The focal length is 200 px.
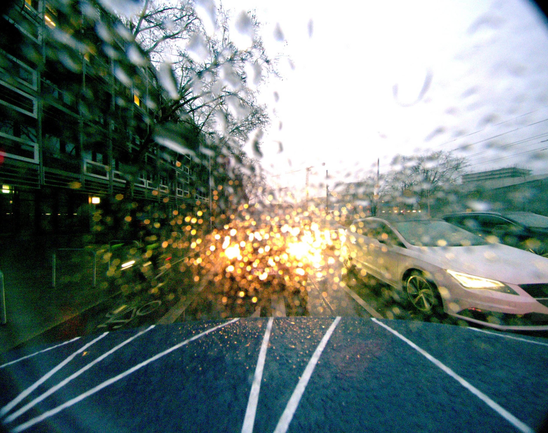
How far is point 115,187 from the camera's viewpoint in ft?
59.2

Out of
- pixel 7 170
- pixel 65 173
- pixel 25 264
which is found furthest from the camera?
pixel 65 173

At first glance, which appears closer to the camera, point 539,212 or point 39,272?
point 39,272

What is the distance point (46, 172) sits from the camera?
37.1ft

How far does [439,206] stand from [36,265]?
214ft

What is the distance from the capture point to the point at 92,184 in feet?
47.4

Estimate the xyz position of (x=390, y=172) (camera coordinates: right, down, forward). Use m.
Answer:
(32.66, -12.23, 55.92)

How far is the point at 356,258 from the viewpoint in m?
4.88

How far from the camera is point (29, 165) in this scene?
11.3 meters

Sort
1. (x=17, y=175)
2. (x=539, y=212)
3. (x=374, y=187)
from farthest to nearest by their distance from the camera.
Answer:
(x=374, y=187) > (x=539, y=212) > (x=17, y=175)

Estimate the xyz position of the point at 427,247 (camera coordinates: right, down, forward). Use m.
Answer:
(3.39, 0.69, 4.38)

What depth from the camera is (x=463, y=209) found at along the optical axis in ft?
141

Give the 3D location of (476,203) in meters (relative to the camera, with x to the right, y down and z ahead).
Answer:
(40.79, -2.66, 40.21)

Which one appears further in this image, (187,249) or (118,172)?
(118,172)

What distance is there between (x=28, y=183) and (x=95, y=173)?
5745 millimetres

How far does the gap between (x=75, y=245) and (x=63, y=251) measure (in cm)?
208

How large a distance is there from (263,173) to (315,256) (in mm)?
55828

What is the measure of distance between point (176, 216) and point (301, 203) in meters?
33.1

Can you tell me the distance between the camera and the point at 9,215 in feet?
47.4

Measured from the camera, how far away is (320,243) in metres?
9.78

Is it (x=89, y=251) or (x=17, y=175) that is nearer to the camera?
(x=89, y=251)

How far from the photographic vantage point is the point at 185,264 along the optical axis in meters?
7.02

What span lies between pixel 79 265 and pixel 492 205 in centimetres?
5654
